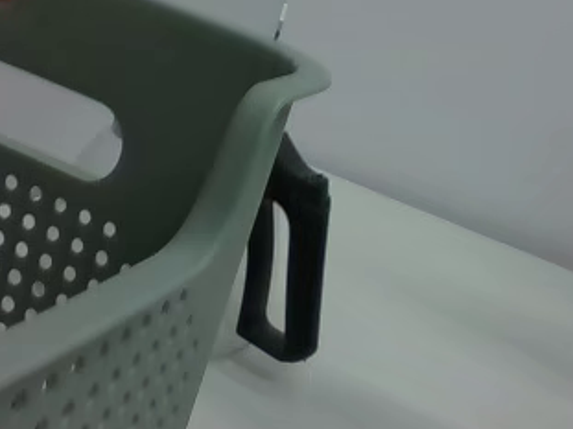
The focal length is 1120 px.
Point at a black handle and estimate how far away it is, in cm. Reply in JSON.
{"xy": [299, 188], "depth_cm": 50.8}
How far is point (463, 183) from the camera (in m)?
0.92
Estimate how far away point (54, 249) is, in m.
0.36
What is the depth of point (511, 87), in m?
0.89
